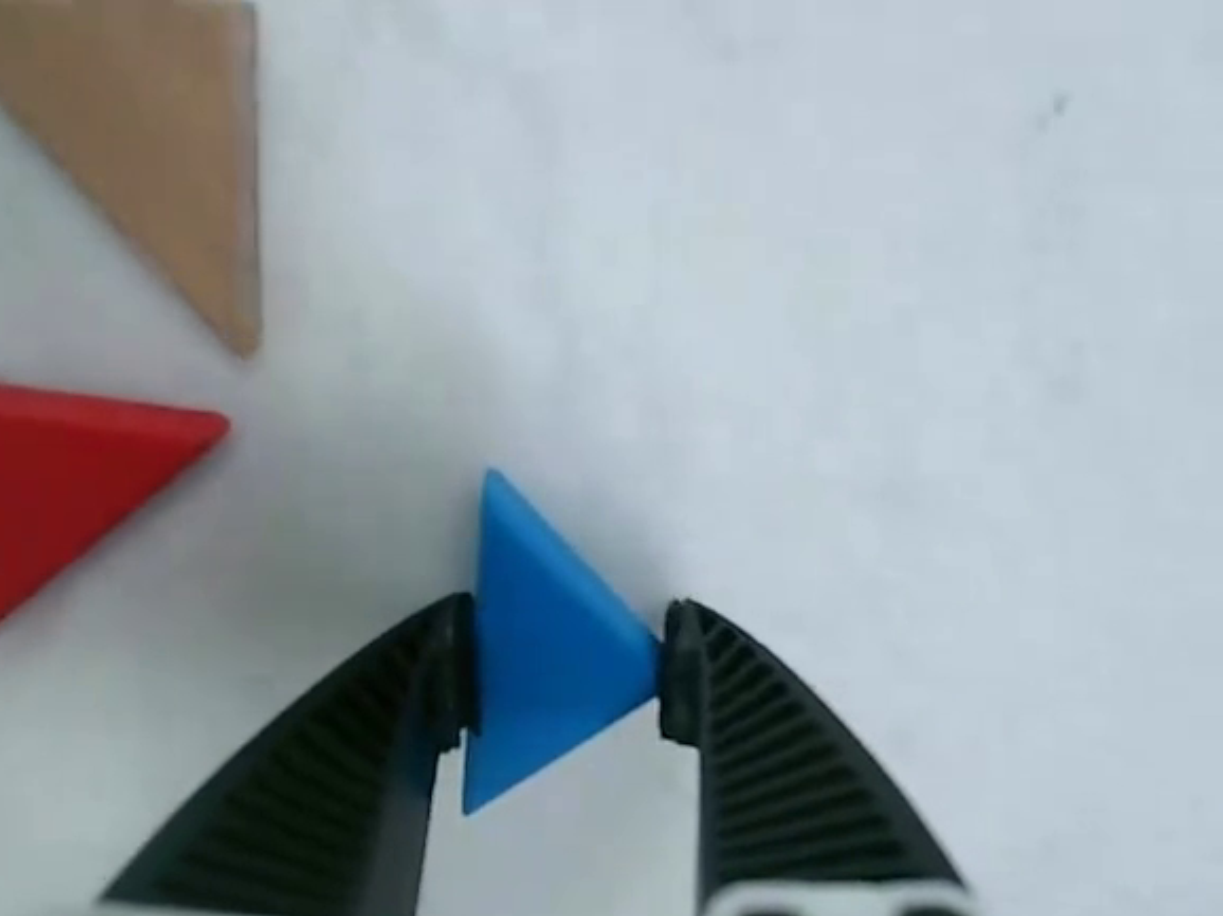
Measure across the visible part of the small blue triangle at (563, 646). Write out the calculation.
Actual size ~ 2.3 cm
Opposite edges: (474, 641), (659, 652)
Apparent size = sqrt((659 - 474)**2 + (652 - 641)**2) = 185 px
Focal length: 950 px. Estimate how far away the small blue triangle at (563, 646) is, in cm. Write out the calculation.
Distance from the camera = focal length * actual size / apparent size = 950 * 2.3 / 185 = 11.8 cm
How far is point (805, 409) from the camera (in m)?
0.106
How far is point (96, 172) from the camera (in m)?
0.091
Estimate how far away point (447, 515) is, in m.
0.115
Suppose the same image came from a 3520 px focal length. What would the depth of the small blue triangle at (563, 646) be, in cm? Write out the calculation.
Distance from the camera = focal length * actual size / apparent size = 3520 * 2.3 / 185 = 43.8 cm
